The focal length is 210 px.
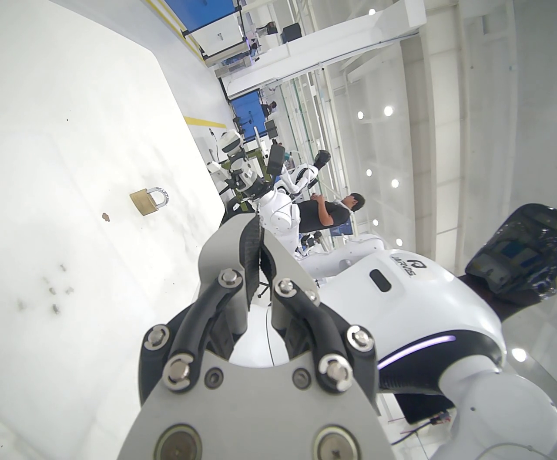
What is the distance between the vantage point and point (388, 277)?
41.6cm

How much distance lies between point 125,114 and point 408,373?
737mm

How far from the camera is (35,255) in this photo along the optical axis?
20.1cm

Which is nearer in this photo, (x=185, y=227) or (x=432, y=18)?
(x=185, y=227)

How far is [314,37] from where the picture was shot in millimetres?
3740

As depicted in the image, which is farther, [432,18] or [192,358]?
[432,18]

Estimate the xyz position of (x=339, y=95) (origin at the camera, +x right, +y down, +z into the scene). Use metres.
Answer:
(1.876, -3.395, 5.021)

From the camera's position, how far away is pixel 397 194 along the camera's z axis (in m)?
4.688

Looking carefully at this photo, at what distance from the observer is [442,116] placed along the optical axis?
3002 millimetres

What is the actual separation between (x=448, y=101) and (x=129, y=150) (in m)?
4.327

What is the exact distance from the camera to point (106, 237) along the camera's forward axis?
0.298m

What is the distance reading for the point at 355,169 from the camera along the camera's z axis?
18.393ft

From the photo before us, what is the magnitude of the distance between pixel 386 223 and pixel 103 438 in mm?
6124

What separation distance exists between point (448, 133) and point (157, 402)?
4506 millimetres

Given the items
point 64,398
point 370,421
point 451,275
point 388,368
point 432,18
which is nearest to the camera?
point 370,421

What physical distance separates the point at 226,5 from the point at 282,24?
87.77 inches

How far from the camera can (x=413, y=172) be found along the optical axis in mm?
4059

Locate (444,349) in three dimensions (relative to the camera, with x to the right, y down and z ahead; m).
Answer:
(0.296, 0.190, 0.318)

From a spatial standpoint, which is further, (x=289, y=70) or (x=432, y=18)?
(x=289, y=70)

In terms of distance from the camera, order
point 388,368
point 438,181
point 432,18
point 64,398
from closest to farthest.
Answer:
point 64,398 < point 388,368 < point 432,18 < point 438,181

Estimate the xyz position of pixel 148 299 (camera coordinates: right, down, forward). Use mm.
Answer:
(-191, 112, 341)

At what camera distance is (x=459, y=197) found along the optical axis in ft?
11.372

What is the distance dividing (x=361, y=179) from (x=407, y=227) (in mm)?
1765
